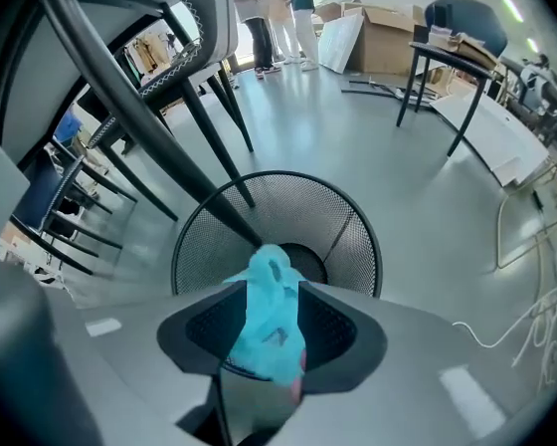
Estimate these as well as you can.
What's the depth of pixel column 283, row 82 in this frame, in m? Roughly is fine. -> Depth: 1.16m.
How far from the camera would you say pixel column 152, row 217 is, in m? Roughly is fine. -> I'd say 0.60m.
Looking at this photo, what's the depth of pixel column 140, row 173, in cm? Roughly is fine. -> 84cm from the camera.
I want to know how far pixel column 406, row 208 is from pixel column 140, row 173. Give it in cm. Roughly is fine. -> Close to 153cm.
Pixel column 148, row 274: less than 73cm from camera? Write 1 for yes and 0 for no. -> 1
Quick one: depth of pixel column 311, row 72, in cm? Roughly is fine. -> I'd estimate 124cm.
